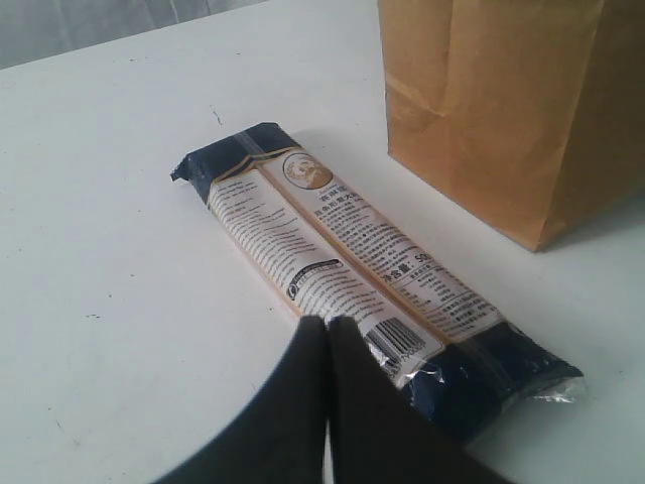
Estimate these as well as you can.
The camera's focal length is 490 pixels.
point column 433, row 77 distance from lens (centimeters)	30.1
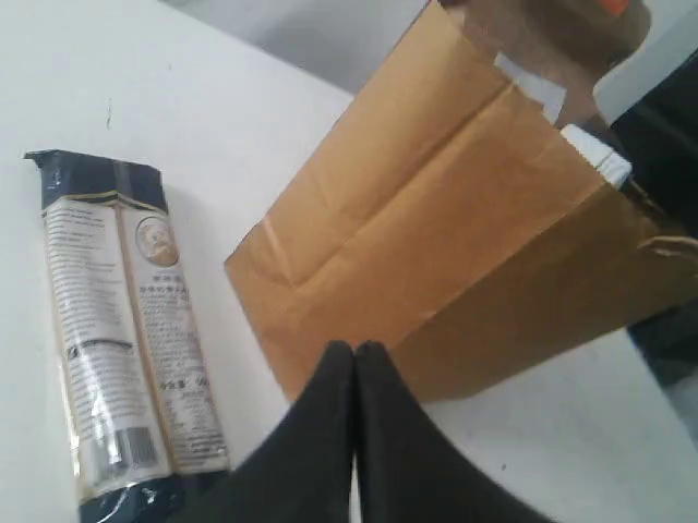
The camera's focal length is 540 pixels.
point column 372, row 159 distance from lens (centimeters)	31.9
